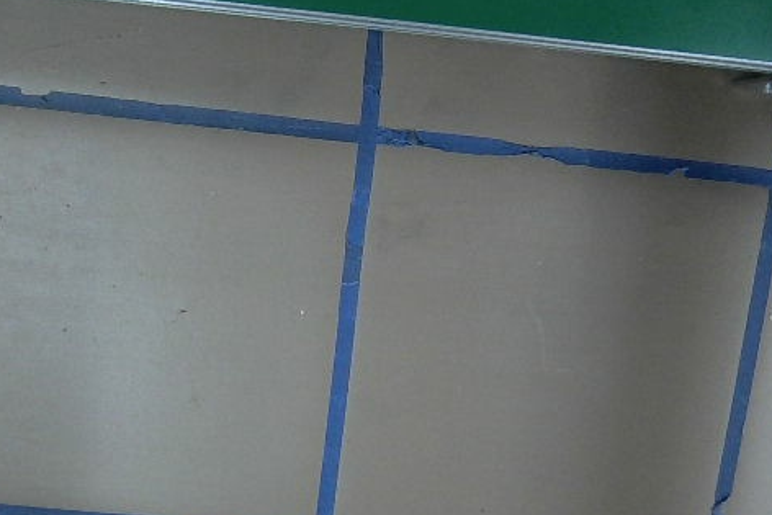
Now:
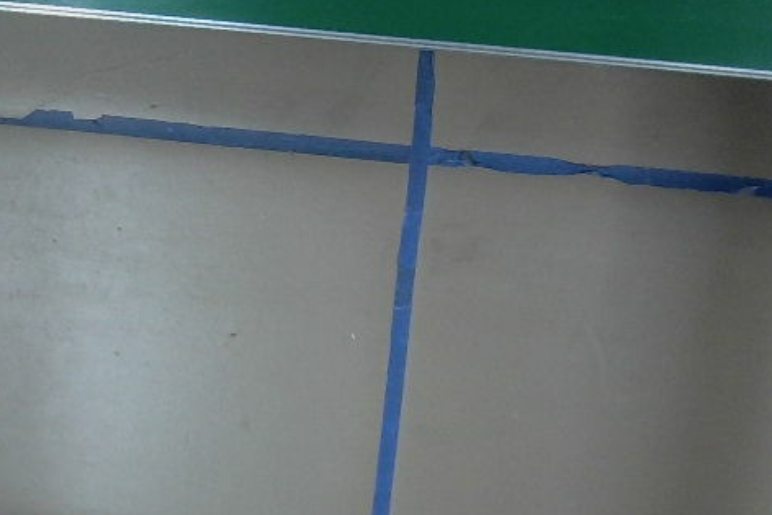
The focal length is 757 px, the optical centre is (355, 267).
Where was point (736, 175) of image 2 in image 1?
[668, 157]
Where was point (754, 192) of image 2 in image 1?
[685, 173]
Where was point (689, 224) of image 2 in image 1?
[624, 204]
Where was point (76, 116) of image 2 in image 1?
[24, 92]
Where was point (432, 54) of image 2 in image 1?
[381, 36]
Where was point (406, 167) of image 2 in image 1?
[354, 146]
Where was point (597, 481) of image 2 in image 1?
[537, 451]
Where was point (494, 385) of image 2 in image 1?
[439, 359]
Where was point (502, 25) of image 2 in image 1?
[446, 5]
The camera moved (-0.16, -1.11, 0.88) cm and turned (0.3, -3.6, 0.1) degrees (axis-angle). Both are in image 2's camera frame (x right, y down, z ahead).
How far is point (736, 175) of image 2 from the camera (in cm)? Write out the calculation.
Match in image 1: (668, 157)
Lens distortion: small
With the camera's turn undone = (668, 157) rotated by (-0.3, 3.6, -0.1) degrees = (725, 157)
Disparity in y = 157 - 175 = -18 px
Pixels from centre = 157 - 267 = -110 px
Depth = (focal length × move down - pixels from centre × move ahead) / disparity = (757 × (-1.11) - (-110) × 0.88) / (-18) = (-840.27 - (-96.8)) / (-18) = -743.47 / (-18) = 41.3 cm
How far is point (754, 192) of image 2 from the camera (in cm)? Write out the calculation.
Match in image 1: (685, 173)
Lens distortion: small
With the camera's turn undone = (685, 173) rotated by (-0.3, 3.6, -0.1) degrees = (743, 174)
Disparity in y = 174 - 192 = -18 px
Pixels from centre = 174 - 267 = -93 px
Depth = (focal length × move down - pixels from centre × move ahead) / disparity = (757 × (-1.11) - (-93) × 0.88) / (-18) = (-840.27 - (-81.84)) / (-18) = -758.43 / (-18) = 42.1 cm
